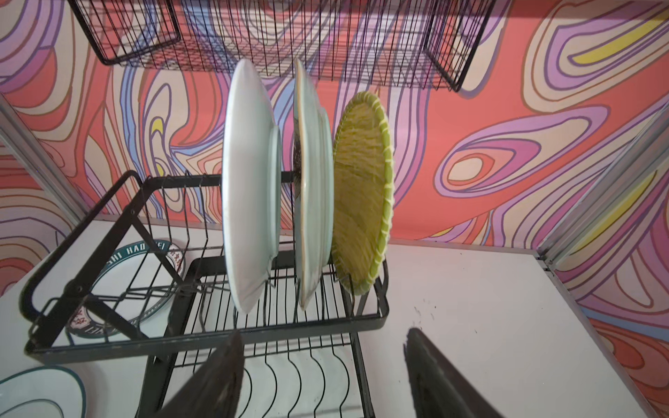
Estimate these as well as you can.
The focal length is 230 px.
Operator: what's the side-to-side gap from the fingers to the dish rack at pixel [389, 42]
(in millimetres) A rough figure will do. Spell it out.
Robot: one hundred twelve millimetres to the right
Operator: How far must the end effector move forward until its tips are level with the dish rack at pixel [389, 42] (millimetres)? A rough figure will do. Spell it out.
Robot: three hundred seventy-three millimetres
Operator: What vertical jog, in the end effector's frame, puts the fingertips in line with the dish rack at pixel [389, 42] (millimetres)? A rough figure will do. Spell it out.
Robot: one hundred forty millimetres up
